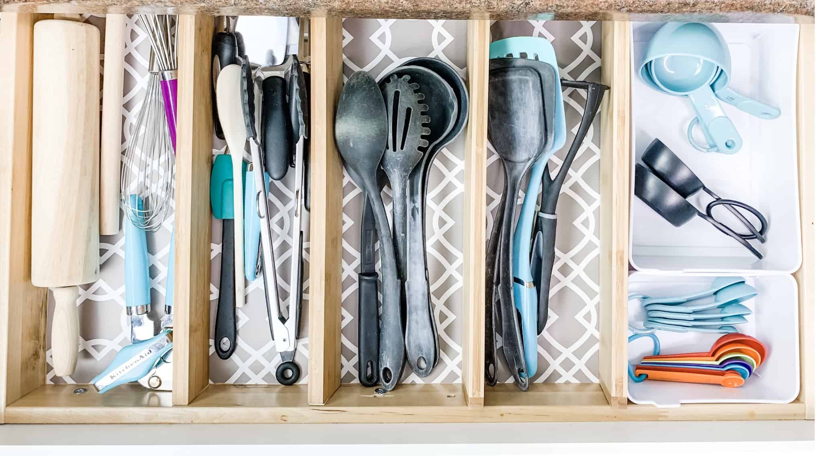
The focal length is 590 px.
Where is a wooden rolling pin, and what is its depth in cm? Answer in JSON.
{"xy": [66, 173], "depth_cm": 56.9}
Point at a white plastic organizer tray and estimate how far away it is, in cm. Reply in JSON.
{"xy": [723, 171], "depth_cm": 64.2}
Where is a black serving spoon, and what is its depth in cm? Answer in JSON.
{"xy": [364, 165], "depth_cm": 58.6}
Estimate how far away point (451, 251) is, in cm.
64.5
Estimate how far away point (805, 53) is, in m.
0.572
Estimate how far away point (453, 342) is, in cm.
64.5
